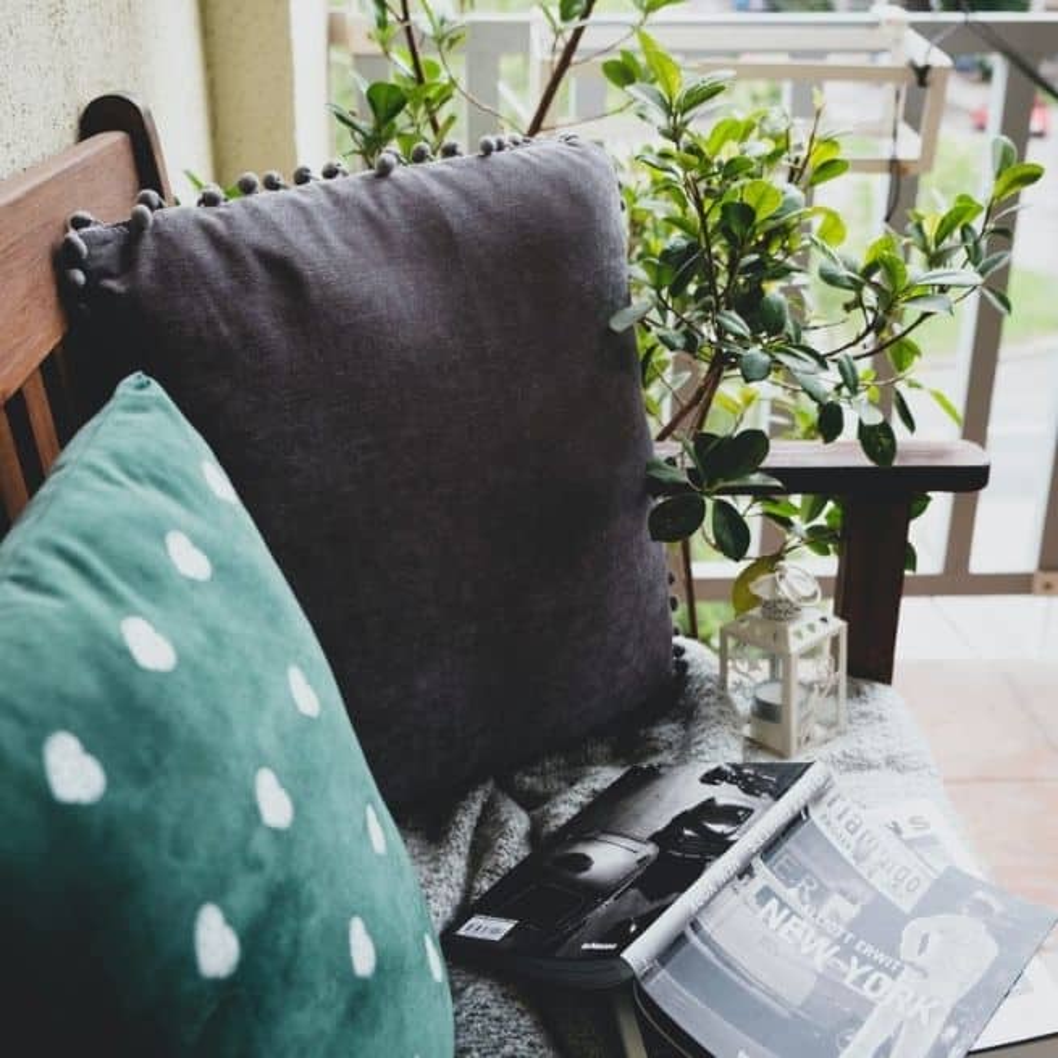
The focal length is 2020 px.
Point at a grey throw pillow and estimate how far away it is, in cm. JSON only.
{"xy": [425, 435], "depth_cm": 145.5}
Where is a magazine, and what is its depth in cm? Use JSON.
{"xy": [630, 871], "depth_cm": 139.6}
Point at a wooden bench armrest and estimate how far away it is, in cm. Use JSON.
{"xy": [869, 525], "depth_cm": 166.4}
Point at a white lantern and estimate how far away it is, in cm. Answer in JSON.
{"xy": [787, 664], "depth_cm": 159.9}
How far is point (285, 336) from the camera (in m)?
1.40
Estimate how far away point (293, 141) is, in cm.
207.3
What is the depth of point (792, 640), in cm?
161.4
